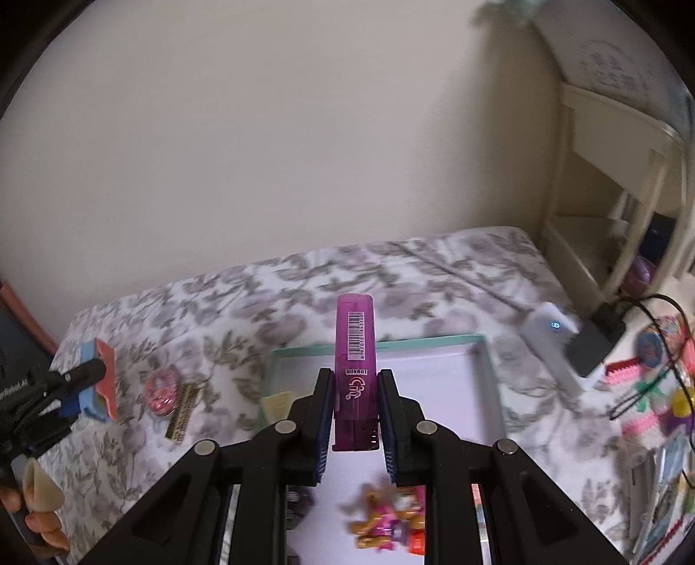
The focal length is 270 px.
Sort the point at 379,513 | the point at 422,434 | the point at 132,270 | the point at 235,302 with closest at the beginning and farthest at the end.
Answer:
the point at 422,434, the point at 379,513, the point at 235,302, the point at 132,270

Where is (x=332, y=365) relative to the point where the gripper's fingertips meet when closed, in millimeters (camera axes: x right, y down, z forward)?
(-23, 29, 163)

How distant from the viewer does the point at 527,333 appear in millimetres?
263

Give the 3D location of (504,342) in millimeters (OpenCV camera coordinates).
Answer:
(178, 42, 274)

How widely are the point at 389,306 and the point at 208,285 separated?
1.082 ft

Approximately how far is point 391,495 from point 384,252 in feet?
1.084

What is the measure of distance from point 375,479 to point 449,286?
252 millimetres

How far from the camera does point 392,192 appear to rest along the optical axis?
15.37 inches

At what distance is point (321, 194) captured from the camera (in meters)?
0.389

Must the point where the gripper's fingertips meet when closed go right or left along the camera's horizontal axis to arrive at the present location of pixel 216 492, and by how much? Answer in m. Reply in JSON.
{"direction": "left", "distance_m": 0.038}

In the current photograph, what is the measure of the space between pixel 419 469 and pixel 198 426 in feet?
1.010

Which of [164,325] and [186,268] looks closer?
[164,325]

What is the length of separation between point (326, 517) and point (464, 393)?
183 mm

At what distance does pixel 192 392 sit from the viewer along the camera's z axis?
28.8cm

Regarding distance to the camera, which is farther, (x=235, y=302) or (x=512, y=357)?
(x=235, y=302)

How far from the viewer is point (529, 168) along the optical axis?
0.342m

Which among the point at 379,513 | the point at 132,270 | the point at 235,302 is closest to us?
the point at 379,513

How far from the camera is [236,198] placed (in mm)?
383

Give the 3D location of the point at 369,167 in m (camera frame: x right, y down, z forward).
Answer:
(0.025, -0.207, 0.362)

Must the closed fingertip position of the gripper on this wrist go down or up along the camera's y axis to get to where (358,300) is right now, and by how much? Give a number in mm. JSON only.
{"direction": "up", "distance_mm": 40}

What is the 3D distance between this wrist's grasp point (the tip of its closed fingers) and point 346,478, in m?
0.149

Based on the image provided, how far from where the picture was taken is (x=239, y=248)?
448mm

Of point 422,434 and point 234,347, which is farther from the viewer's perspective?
point 234,347

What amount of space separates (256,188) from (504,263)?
0.399 m

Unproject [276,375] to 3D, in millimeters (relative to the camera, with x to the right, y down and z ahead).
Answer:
(-86, 77, 286)

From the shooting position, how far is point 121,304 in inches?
19.02

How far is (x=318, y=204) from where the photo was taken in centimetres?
40.0
